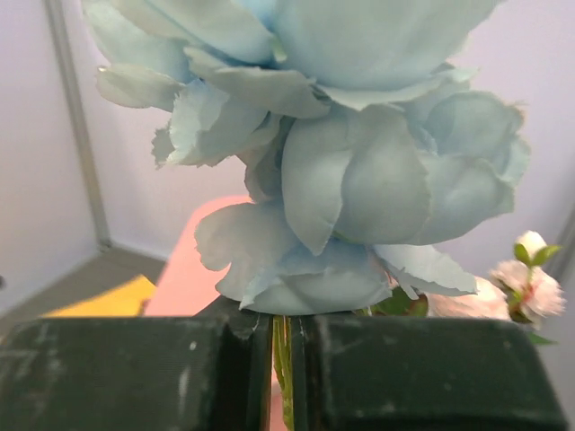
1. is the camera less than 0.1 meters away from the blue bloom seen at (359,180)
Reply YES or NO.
YES
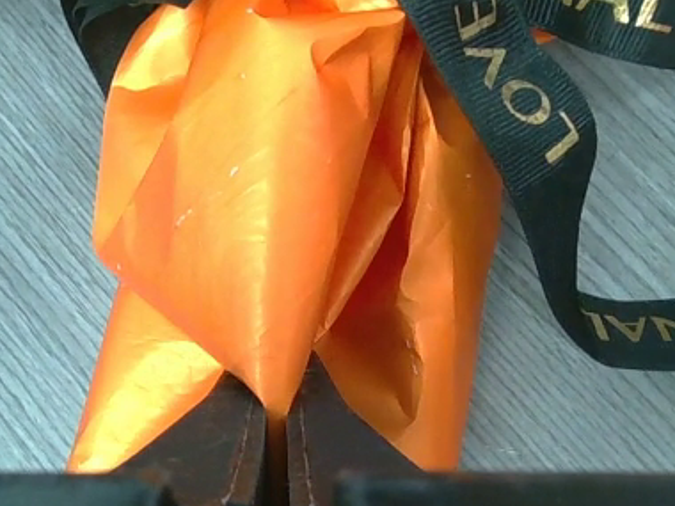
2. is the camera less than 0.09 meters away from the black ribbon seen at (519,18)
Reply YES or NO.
NO
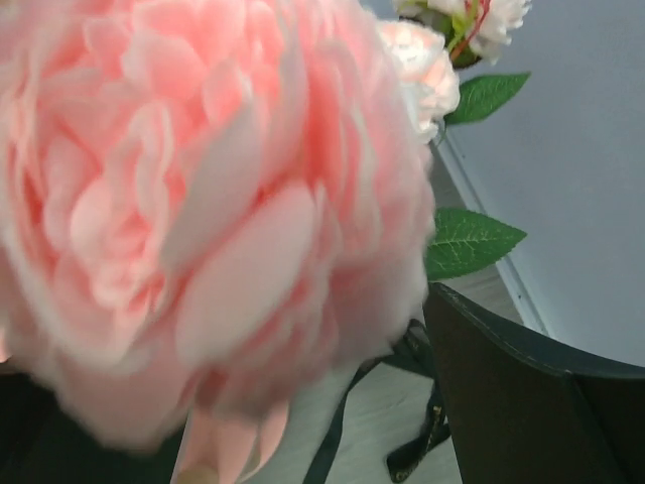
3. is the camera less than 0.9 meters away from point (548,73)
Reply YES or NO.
YES
